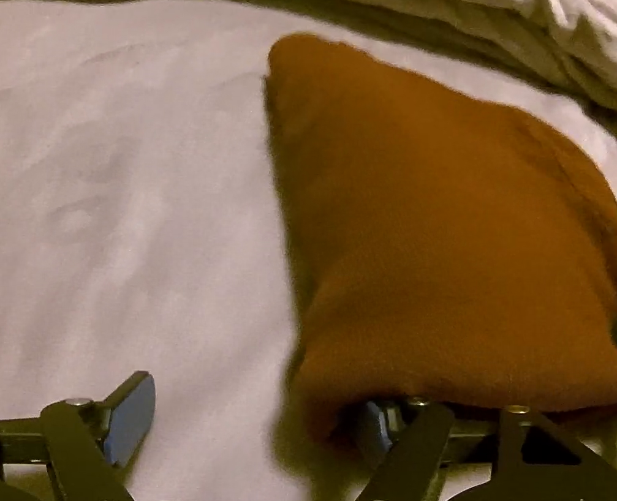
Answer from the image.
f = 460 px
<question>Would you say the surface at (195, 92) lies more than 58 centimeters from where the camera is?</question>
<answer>no</answer>
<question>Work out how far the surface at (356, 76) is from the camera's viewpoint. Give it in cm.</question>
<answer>22.1 centimeters</answer>
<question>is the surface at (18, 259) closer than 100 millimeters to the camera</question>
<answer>no</answer>
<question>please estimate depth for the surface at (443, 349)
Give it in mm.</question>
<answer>126 millimeters</answer>
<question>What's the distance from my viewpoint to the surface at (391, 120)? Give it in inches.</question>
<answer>7.5 inches</answer>
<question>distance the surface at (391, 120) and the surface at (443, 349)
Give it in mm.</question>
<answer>106 millimeters</answer>
